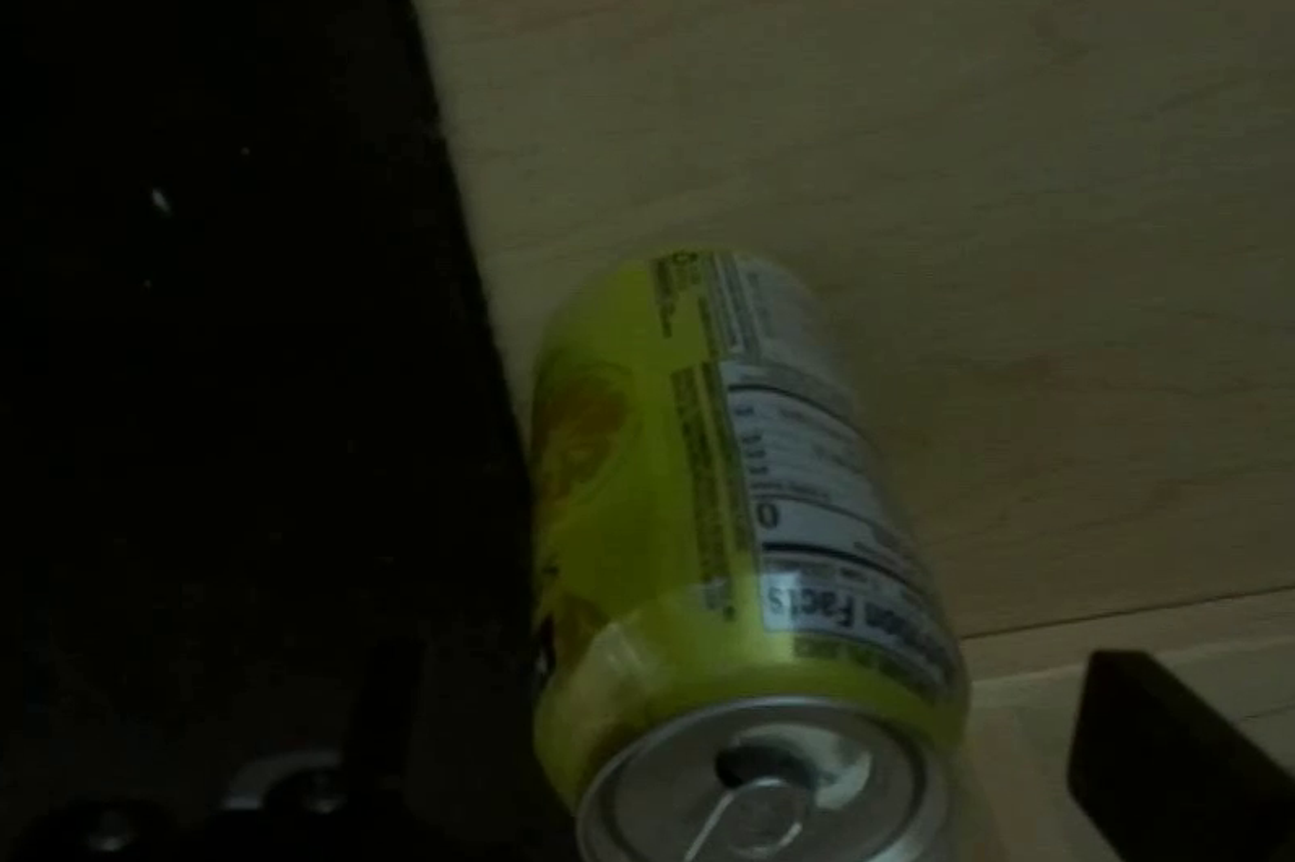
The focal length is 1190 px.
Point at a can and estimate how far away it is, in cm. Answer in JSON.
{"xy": [748, 659], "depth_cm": 15.8}
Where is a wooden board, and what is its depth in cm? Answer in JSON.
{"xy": [1167, 200], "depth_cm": 23.6}
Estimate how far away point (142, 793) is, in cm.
35.2
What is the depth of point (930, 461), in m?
0.281
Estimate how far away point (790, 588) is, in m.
0.162
